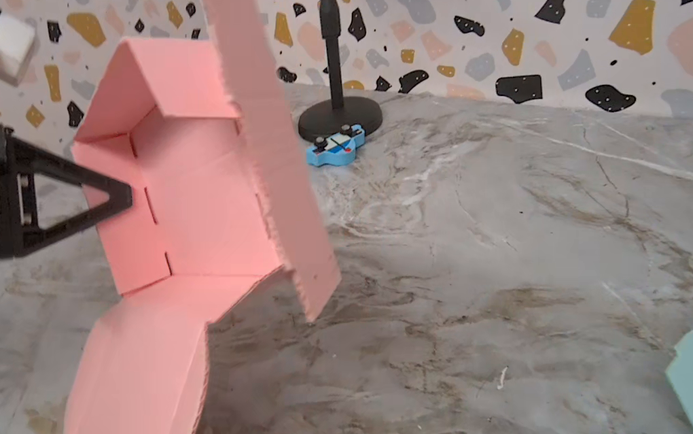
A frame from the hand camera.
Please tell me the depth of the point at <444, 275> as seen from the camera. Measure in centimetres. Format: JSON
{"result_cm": 39.4}
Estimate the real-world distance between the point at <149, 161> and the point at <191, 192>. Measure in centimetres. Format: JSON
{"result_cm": 5.2}
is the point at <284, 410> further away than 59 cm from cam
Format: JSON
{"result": false}
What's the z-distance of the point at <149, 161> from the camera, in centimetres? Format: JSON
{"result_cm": 28.7}
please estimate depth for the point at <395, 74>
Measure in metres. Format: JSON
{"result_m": 0.752}
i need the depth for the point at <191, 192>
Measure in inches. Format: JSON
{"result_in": 10.2}
